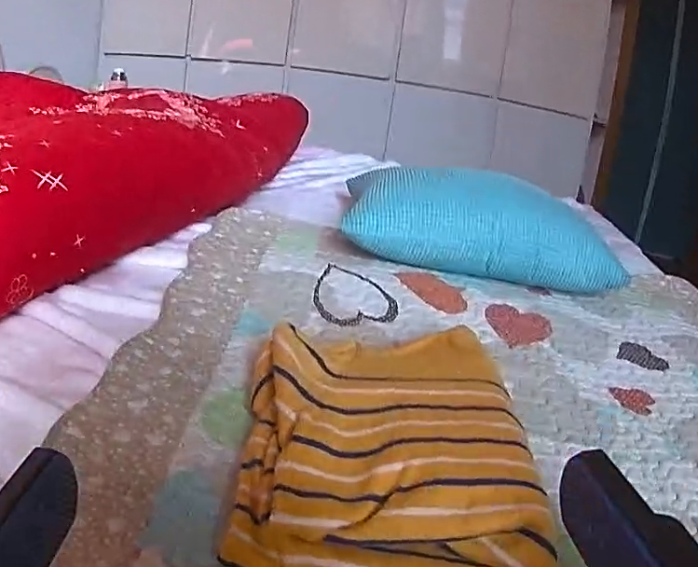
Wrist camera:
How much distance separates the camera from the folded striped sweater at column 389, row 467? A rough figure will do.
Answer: 35 cm
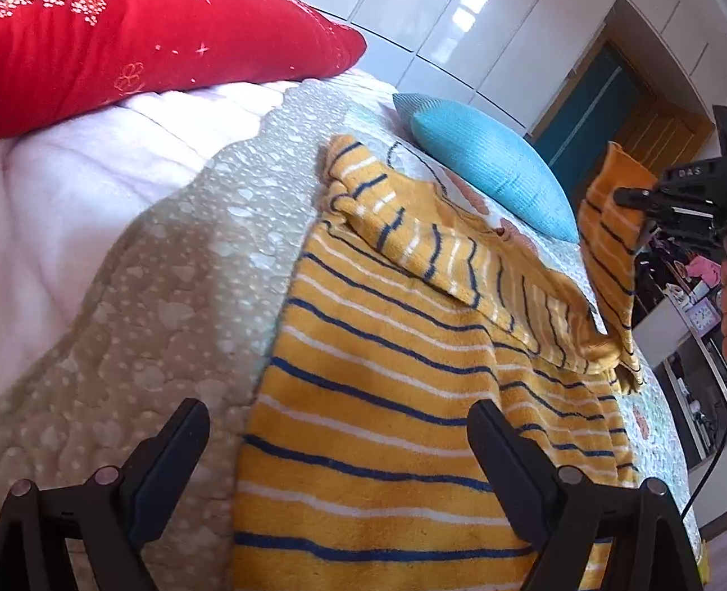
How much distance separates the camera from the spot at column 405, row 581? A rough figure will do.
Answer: 11 cm
